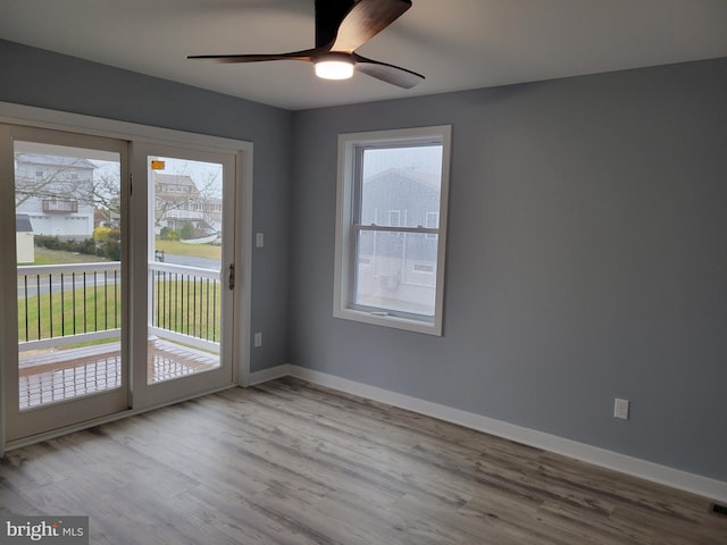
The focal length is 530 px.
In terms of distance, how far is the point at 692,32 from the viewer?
251 centimetres

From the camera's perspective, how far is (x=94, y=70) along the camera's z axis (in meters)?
3.38

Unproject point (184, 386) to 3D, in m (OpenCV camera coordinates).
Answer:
(-1.41, 0.90, 4.19)

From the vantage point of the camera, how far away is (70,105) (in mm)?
3281

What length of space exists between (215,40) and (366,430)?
8.73 feet

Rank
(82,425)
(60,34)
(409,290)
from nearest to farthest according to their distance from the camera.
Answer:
(60,34)
(82,425)
(409,290)

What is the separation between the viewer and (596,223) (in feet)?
10.8

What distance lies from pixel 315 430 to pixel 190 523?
1267 mm

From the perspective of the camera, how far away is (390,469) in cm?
319

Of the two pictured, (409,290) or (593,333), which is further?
(409,290)

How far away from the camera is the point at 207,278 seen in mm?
4359

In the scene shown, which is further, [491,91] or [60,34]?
[491,91]

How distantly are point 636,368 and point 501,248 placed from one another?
1.12m

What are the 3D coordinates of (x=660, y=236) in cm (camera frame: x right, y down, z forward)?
(173, -21, 308)

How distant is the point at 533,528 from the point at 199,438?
83.4 inches

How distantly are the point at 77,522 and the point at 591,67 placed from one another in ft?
12.0

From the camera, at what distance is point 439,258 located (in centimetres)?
396

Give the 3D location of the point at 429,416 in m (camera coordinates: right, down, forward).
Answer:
(0.51, 1.10, 4.06)

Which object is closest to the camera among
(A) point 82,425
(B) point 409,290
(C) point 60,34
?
(C) point 60,34

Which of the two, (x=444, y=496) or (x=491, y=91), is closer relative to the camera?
(x=444, y=496)

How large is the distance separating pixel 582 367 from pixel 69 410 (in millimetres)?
3363

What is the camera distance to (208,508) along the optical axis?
8.84 feet

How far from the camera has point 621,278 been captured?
3.22m
